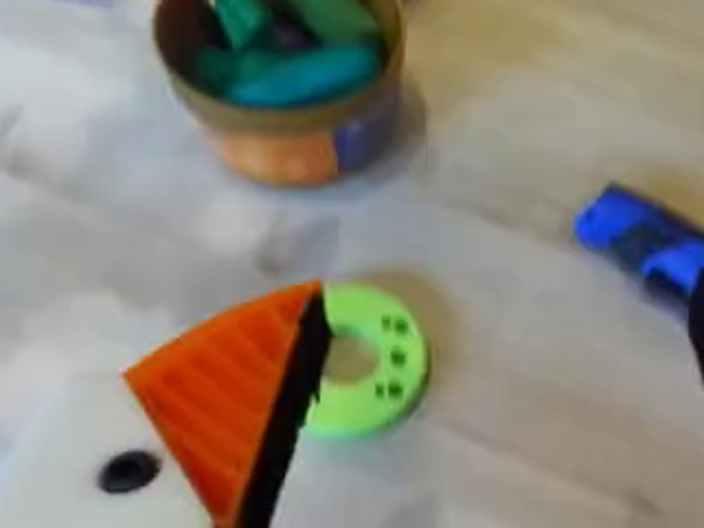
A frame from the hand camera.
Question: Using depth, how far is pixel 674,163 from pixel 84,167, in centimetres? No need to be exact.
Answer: 39cm

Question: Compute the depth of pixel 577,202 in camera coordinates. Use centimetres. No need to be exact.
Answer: 52cm

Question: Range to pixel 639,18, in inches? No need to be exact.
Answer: 23in

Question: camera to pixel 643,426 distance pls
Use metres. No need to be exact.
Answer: 0.45m

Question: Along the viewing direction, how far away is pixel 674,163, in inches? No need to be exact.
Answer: 21in

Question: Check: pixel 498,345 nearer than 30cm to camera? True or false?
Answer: False

